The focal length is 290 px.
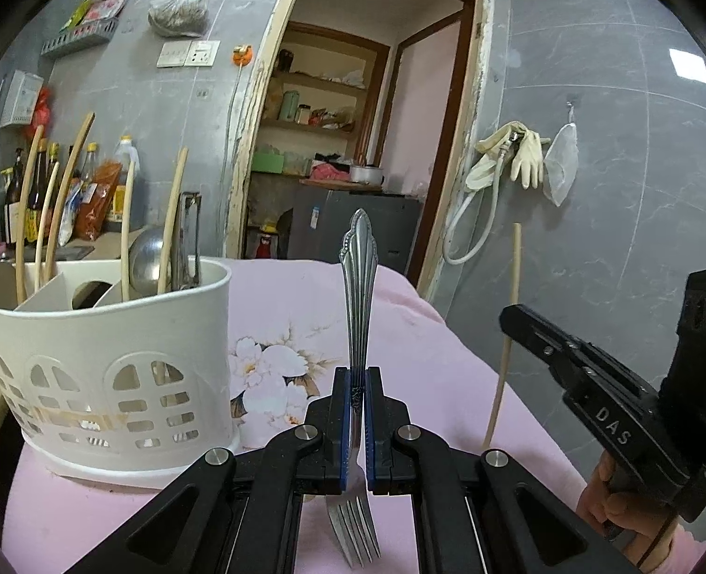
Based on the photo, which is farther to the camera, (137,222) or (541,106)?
(541,106)

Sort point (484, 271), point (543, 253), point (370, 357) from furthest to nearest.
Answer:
1. point (484, 271)
2. point (543, 253)
3. point (370, 357)

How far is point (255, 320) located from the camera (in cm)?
33.1

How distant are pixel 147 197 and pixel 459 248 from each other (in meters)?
1.061

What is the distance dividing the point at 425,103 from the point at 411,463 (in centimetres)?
171.7

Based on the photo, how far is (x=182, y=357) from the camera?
0.107 meters

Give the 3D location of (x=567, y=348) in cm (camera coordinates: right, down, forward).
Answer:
(11.1, 3.0, 11.6)

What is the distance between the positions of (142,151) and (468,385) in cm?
89.4

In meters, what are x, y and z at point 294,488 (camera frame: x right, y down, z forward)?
(-0.015, 0.050, 0.058)

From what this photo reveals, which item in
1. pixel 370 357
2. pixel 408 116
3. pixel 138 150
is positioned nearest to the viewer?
pixel 370 357

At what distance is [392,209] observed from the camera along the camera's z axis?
1.319m

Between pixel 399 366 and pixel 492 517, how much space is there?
26.4 centimetres

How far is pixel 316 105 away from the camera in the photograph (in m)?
1.830

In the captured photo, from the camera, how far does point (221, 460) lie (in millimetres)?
62

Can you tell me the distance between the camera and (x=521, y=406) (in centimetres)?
26.4

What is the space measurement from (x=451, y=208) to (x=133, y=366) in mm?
1028

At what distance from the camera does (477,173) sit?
821 mm

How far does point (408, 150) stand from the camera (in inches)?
60.16

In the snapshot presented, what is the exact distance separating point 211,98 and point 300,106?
1.429m

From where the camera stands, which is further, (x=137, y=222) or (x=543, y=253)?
(x=543, y=253)

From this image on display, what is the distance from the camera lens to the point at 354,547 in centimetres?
9.5

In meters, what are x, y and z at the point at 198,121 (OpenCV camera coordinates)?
(-0.412, -0.451, 0.595)

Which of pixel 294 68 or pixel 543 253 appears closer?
pixel 543 253
